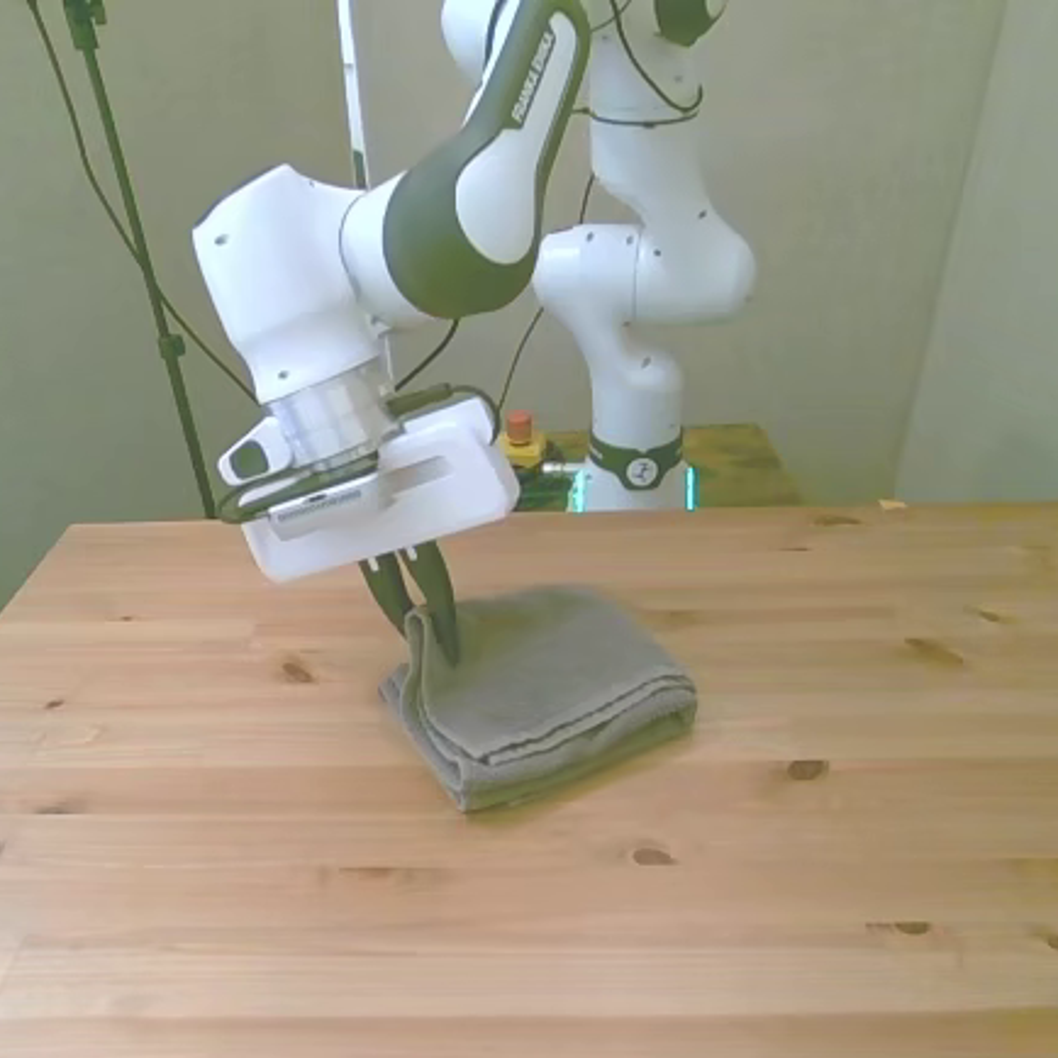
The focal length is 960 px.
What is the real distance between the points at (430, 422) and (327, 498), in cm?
9.8
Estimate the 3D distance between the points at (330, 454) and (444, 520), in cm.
8.8
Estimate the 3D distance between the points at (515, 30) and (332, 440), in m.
0.28
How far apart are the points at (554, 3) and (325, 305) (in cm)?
25.5
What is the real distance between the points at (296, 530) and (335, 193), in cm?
22.7
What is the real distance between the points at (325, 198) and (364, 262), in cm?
5.5
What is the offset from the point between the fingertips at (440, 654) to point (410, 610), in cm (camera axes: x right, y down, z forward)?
-2.1, -3.3, -0.6
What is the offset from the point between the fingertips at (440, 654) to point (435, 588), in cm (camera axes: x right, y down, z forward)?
-0.1, -4.9, -3.7
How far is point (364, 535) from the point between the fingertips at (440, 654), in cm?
11.2
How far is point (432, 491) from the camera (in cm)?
64.4
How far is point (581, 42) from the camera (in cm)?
64.9
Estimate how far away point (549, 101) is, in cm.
62.2
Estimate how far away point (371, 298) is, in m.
0.63
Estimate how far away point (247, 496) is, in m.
0.67
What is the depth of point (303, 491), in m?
0.67
